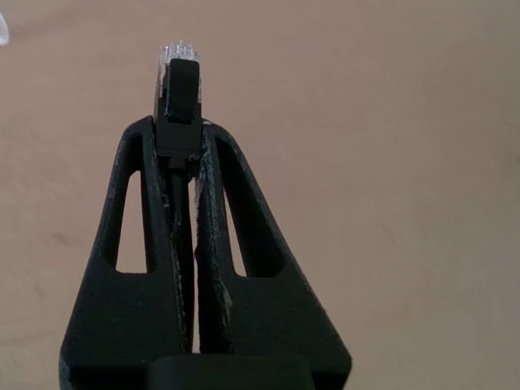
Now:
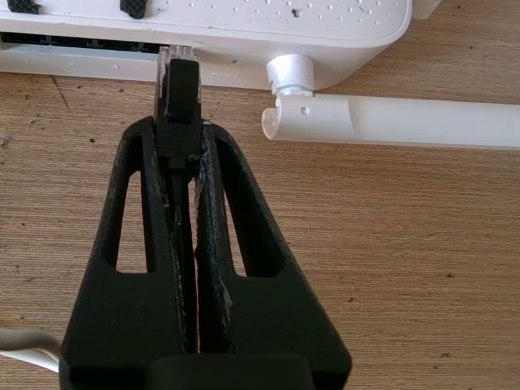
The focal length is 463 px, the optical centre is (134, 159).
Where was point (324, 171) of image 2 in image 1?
out of view
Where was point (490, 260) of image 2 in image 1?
out of view
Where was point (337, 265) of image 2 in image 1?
[139, 7]
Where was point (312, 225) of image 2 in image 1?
out of view
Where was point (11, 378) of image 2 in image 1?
out of view
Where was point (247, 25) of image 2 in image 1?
out of view
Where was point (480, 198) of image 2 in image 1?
out of view
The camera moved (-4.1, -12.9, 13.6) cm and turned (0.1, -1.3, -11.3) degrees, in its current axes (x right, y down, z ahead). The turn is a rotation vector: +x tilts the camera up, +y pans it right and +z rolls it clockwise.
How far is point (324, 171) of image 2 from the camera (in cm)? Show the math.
Match in image 1: out of view, so can't triangulate
Estimated depth: about 16.6 cm
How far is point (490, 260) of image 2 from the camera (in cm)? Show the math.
Match in image 1: out of view, so can't triangulate
Estimated depth: about 16.2 cm
